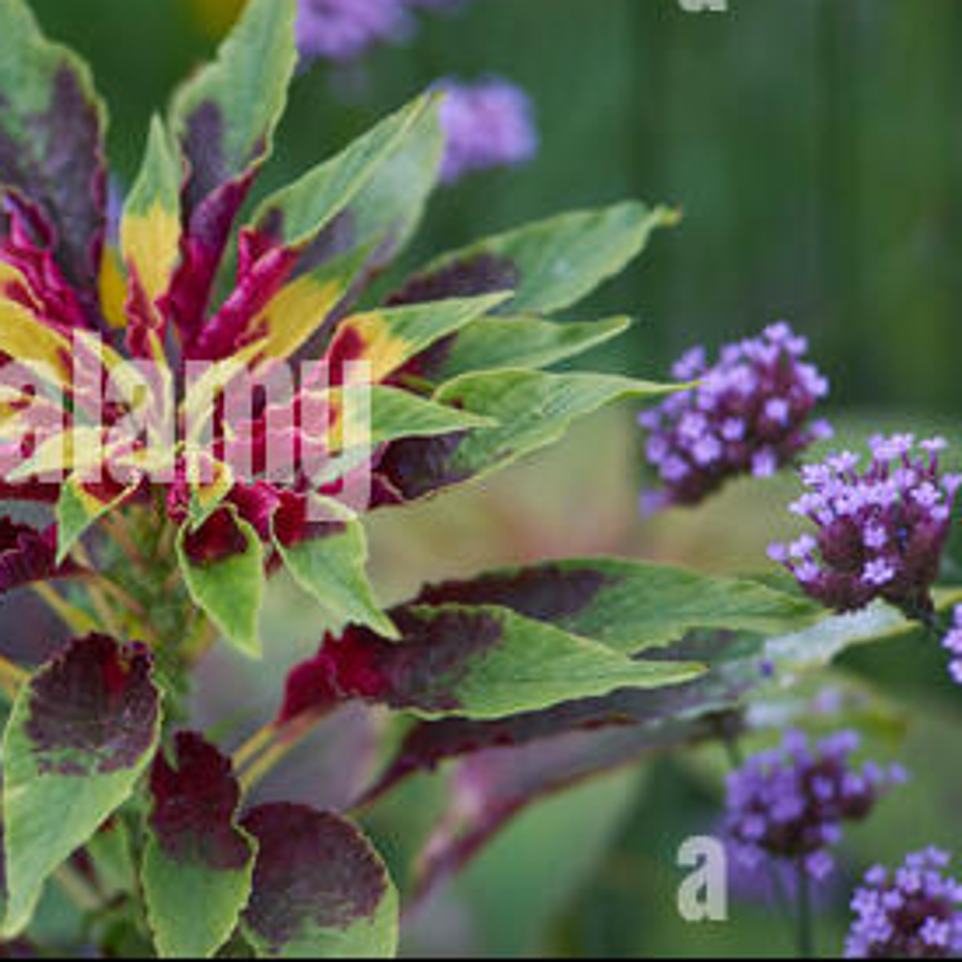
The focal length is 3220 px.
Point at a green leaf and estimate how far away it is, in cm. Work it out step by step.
Pixel: (470, 666)
Opposite edges: (288, 680), (697, 666)
Span in pixels = sqrt((697 - 288)^2 + (680 - 666)^2) = 409 px
Physical span: about 9.1 cm
Distance = focal length * physical span / span in pixels = 3220 * 9.1 / 409 = 71.6 cm
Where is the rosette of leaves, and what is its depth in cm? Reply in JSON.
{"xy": [89, 505], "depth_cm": 67.6}
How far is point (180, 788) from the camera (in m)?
0.73
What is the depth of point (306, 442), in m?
0.69
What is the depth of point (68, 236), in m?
0.77
